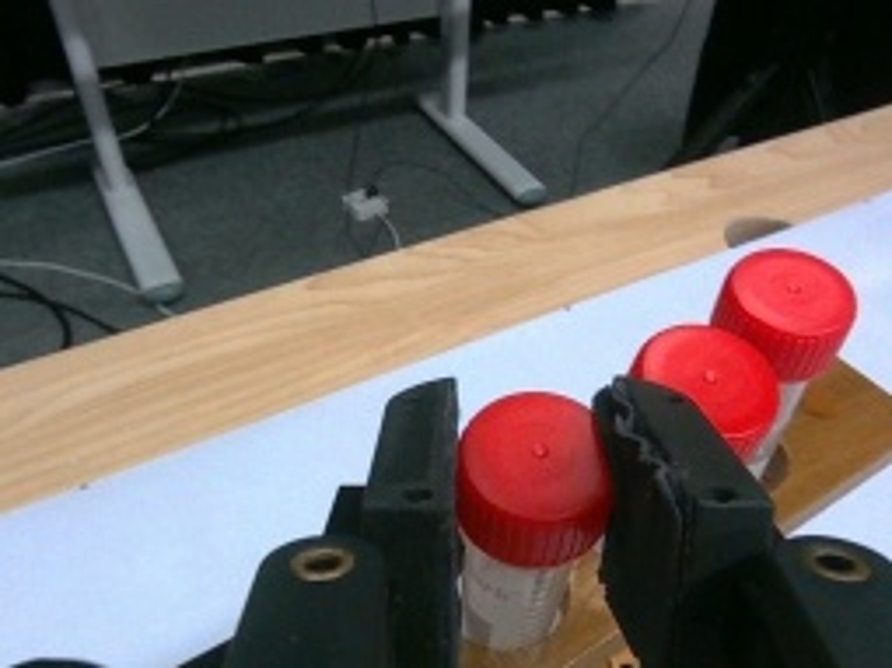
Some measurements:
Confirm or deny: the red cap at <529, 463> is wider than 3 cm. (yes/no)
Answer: No.
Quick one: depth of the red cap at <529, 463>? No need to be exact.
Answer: Its depth is about 8 cm.
